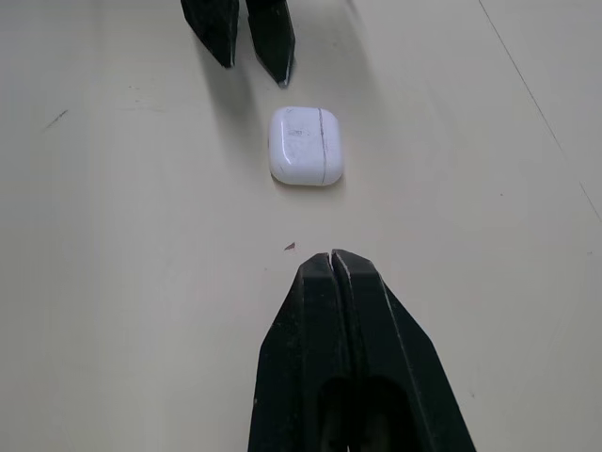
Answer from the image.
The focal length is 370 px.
[request] Is the point at <323, 213> in excess of 15 in from the lens? Return a boolean.
[reply] False
[request] Is the point at <266, 253> in excess of 20 in from the lens? Return a boolean.
[reply] False
[request] Is the point at <496, 52> in excess of 9 in from the lens? Return a boolean.
[reply] True
[request] Is the point at <271, 243> in excess of 5 in from the lens? Return a boolean.
[reply] True
[request] Is the point at <270, 130> in excess of 19 in from the lens? Return a boolean.
[reply] False
